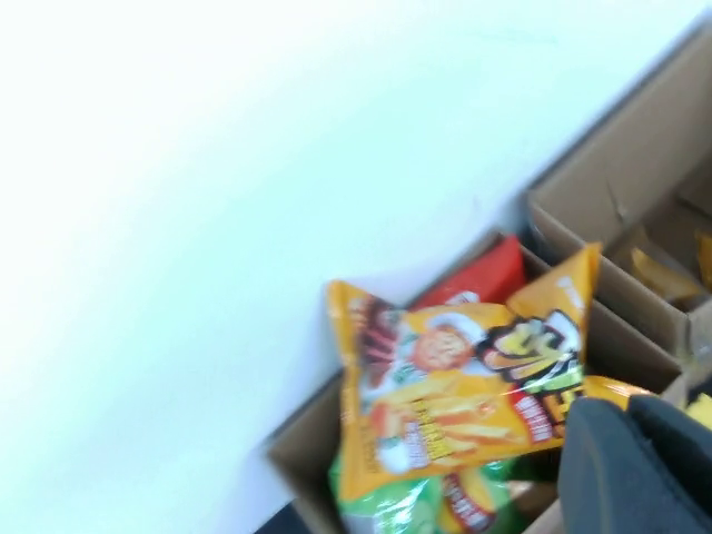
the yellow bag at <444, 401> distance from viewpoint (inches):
20.7
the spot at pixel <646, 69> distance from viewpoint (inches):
24.0
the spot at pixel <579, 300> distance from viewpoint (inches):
20.5
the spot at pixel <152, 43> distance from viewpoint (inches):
13.7
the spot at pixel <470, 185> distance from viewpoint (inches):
22.8
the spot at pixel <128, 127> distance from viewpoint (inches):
14.5
